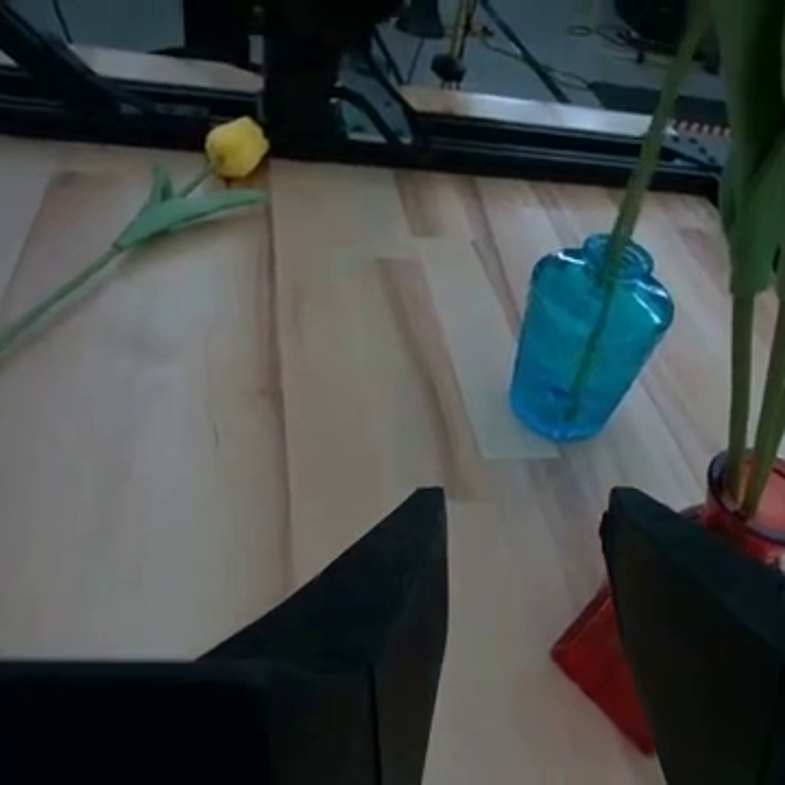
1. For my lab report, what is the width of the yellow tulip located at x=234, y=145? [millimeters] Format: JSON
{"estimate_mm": 40}
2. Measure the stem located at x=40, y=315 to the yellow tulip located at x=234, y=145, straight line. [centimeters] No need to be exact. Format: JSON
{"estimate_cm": 19}
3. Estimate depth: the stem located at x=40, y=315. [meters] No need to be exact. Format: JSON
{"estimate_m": 0.35}
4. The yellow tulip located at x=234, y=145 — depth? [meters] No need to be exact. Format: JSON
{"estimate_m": 0.48}
